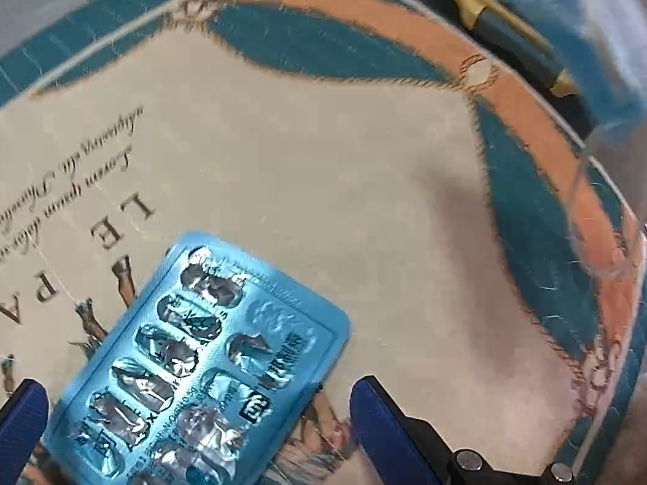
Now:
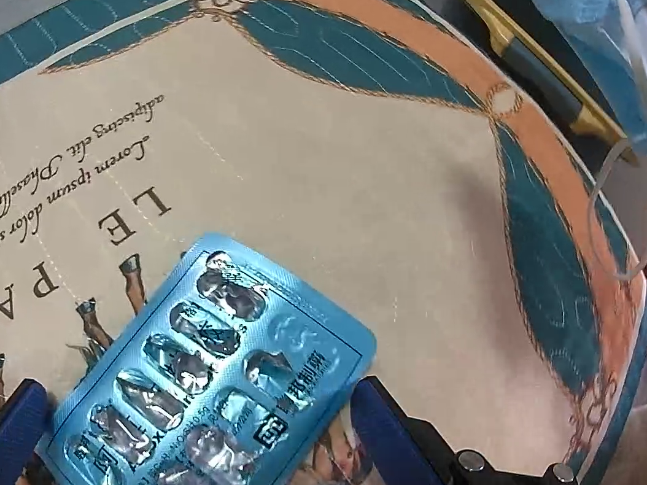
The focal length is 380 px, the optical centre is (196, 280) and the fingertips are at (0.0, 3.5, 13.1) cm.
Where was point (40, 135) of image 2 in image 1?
[34, 154]
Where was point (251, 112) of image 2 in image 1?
[226, 113]
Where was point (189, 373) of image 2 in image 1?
[178, 359]
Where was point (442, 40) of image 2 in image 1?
[412, 21]
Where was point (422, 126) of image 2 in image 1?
[395, 108]
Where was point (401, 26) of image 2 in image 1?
[370, 13]
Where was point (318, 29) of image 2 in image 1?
[287, 26]
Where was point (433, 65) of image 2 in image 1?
[403, 47]
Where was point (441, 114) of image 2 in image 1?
[413, 94]
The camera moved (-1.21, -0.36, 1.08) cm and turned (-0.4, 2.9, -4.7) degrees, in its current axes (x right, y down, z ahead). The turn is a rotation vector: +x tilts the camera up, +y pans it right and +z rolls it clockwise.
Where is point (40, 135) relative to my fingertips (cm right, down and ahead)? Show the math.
Same point in image 1: (34, 154)
Lens distortion: significant, but it mostly cancels in the depth
Without the rotation = (34, 154) rotated by (0.4, -2.9, 4.7) degrees = (22, 134)
Shift in x = 22 − 40 = -18 px
Pixels from centre = 22 − 196 = -174 px
Depth = (focal length × move right − pixels from centre × move ahead) / shift = (380 × (-1.21) − (-174) × 1.08) / (-18) = (-459.8 − (-187.92)) / (-18) = -271.88 / (-18) = 15.1 cm
Right of the camera ≈ -7.0 cm
Down from the camera ≈ -6.5 cm
From the fingertips = (right, down, depth) − fingertips = (-7.0, -6.5, 15.1) − (0.0, 3.5, 13.1) = (-7.0, -10.0, 2.0) cm
Between the fingers? no
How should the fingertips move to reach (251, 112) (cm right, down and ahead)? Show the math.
Same point in image 1: (226, 113)
Lens distortion: significant, but it mostly cancels in the depth
Without the rotation = (226, 113) rotated by (0.4, -2.9, 4.7) degrees = (220, 113)
Shift in x = 220 − 251 = -31 px
Pixels from centre = 220 − 196 = 24 px
Depth = (focal length × move right − pixels from centre × move ahead) / shift = (380 × (-1.21) − 24 × 1.08) / (-31) = (-459.8 − 25.92) / (-31) = -485.72 / (-31) = 15.7 cm
Right of the camera ≈ 2.5 cm
Down from the camera ≈ -7.5 cm
From the fingertips = (right, down, depth) − fingertips = (2.5, -7.5, 15.7) − (0.0, 3.5, 13.1) = (2.5, -11.0, 2.6) cm
Between the fingers? no
